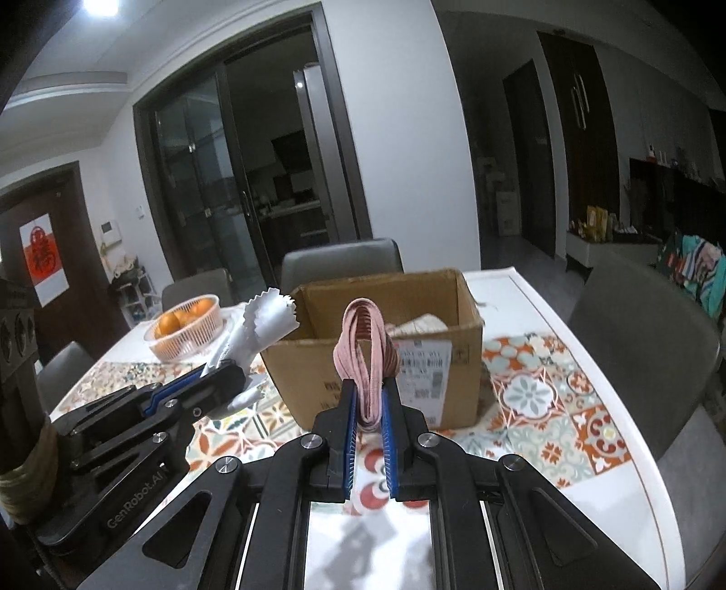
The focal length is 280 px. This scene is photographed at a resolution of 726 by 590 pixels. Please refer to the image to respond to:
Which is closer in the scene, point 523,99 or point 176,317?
point 176,317

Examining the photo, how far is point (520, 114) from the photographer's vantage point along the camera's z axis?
7.203 ft

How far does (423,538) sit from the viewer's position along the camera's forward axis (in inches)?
7.86

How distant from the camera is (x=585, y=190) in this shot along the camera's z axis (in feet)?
5.637

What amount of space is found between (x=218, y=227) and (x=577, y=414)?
204.5cm

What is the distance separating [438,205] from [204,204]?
152.8 cm

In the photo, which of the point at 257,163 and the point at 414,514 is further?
the point at 257,163

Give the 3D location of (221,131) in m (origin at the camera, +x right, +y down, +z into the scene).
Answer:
(-0.934, -1.159, 1.337)

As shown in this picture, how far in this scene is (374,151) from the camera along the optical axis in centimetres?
126.7

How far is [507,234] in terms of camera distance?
10.423ft

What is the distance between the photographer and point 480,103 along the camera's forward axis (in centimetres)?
266.2

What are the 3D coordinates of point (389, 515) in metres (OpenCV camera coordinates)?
(0.023, 0.207, 0.231)

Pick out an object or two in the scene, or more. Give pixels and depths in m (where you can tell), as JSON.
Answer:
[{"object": "folded pink ribbed cloth", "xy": [365, 354]}, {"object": "white cloth", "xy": [262, 322], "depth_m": 0.152}, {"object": "pale cloth", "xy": [419, 324], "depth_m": 0.344}, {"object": "box", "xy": [317, 363], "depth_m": 0.280}]

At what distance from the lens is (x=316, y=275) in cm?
79.9

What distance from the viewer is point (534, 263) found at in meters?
2.386

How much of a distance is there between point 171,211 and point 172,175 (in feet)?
0.918

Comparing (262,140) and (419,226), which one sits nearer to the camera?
(419,226)

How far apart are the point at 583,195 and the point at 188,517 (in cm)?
280.3
